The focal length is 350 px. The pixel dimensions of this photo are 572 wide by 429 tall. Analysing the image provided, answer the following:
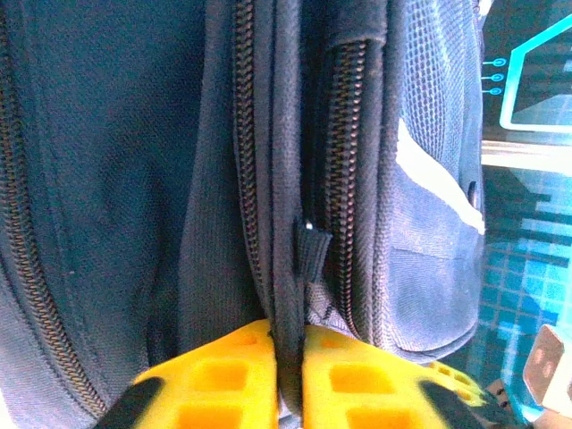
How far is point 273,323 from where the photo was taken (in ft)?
0.255

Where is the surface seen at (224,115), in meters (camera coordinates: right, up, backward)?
(-0.014, 0.022, -0.077)

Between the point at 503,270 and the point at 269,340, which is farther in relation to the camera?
the point at 503,270

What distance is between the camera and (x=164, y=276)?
0.106m

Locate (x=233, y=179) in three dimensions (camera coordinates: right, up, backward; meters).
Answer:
(-0.012, 0.008, -0.081)

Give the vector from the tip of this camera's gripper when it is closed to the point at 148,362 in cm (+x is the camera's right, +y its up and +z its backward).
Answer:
(-4.5, -1.3, -1.8)

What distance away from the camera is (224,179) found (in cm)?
8.1

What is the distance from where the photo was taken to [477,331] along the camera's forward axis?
26.93 inches

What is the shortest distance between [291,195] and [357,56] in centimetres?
3.0

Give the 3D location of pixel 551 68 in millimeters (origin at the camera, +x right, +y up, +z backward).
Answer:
(409, 224, -529)

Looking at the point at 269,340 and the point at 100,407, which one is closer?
the point at 269,340

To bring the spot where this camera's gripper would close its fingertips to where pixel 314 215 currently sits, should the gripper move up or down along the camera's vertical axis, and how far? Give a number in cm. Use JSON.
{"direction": "up", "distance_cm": 3.4}

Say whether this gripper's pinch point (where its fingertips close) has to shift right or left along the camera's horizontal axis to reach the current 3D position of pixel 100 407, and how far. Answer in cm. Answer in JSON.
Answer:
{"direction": "left", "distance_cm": 6.0}

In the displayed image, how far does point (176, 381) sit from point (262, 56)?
0.205 feet

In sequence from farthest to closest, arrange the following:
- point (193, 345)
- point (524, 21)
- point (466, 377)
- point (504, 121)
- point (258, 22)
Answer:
1. point (504, 121)
2. point (524, 21)
3. point (466, 377)
4. point (193, 345)
5. point (258, 22)

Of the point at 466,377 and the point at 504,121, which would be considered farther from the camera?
the point at 504,121

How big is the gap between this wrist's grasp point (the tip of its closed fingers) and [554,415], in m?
0.203

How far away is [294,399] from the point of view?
77 mm

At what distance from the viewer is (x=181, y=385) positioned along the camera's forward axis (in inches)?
2.42

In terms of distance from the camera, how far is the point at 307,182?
81 millimetres

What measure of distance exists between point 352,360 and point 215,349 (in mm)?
29

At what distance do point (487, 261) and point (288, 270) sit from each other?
76.9cm

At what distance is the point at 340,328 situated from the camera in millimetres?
94

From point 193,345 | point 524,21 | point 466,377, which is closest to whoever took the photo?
point 193,345

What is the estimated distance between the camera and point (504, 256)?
70.4cm

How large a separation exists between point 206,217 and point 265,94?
0.032 meters

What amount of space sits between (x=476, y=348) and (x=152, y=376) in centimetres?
76.7
